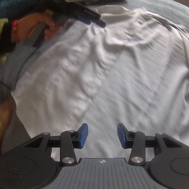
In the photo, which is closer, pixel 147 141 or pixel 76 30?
pixel 147 141

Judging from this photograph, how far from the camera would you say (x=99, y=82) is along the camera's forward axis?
0.273 meters

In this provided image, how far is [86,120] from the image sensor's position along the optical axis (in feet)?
0.784

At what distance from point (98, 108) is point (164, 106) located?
0.145 meters

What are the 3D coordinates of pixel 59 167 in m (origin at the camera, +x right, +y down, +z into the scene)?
(-0.020, 0.039, 0.053)

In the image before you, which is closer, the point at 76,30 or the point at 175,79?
the point at 175,79

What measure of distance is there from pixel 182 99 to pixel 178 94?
15mm

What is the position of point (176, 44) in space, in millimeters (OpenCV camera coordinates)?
(255, -164, 283)

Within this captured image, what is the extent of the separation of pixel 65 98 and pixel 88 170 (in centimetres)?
22.8

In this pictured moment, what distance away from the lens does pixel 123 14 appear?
0.391m

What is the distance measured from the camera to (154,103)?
9.15 inches

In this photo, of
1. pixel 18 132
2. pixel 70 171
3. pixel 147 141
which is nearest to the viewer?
pixel 70 171

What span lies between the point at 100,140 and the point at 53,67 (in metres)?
0.230

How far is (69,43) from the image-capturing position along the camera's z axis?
0.348m

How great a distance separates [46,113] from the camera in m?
0.258

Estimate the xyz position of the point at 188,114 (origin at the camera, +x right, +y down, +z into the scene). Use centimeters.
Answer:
(20.6, 4.3, 19.8)

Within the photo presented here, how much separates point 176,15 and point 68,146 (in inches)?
29.00

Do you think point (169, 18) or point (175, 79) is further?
point (169, 18)

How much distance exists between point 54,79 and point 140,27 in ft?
1.105

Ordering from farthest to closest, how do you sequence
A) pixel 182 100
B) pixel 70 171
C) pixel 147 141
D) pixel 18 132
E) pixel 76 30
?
pixel 76 30
pixel 18 132
pixel 182 100
pixel 147 141
pixel 70 171

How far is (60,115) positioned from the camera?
251mm

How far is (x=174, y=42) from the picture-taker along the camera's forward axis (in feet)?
0.939

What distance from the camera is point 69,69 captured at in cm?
30.1
